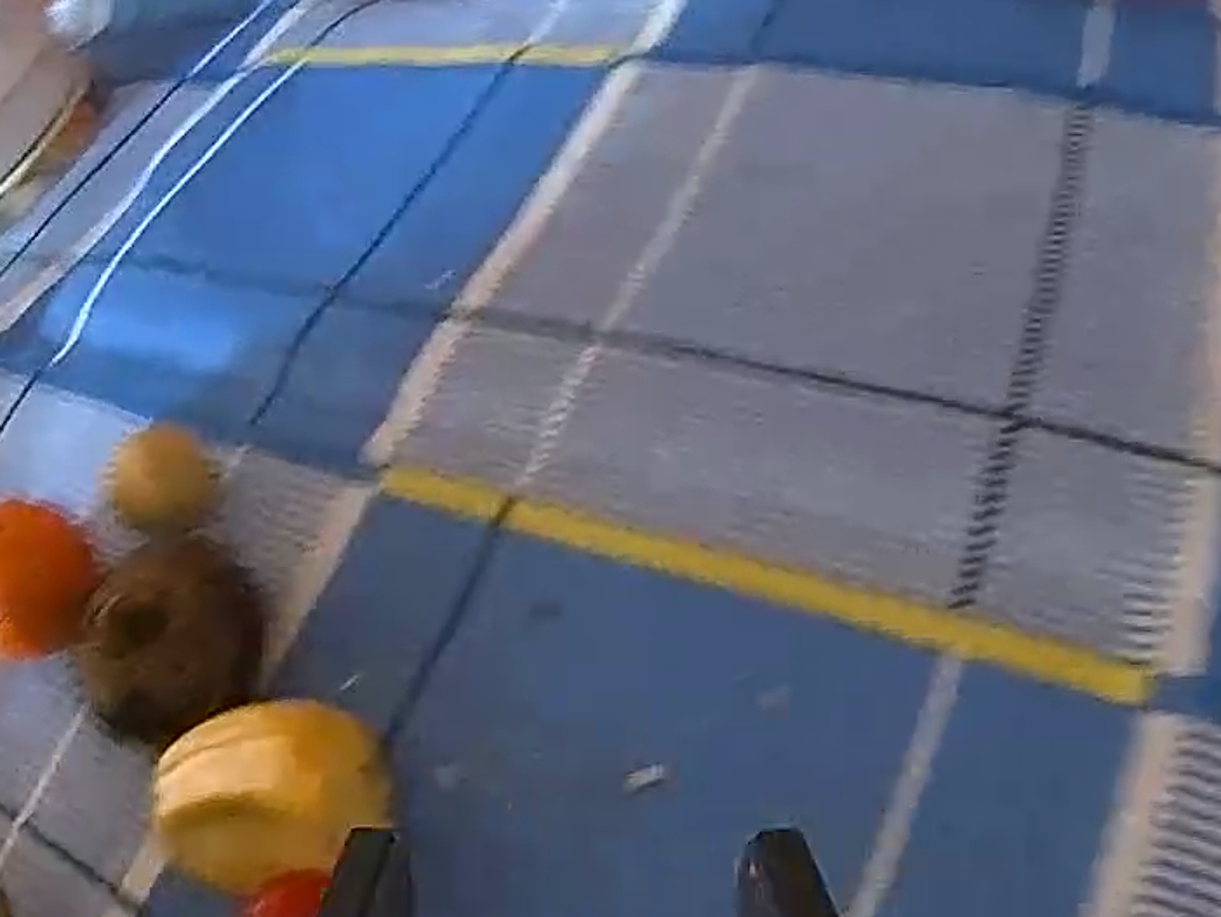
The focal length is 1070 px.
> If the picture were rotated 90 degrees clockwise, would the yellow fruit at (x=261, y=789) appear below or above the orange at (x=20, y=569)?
below
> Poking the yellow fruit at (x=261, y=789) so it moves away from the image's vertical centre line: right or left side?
right
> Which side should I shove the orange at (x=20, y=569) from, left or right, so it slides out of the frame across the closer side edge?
right
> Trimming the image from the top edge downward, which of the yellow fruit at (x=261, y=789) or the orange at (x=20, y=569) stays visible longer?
the yellow fruit
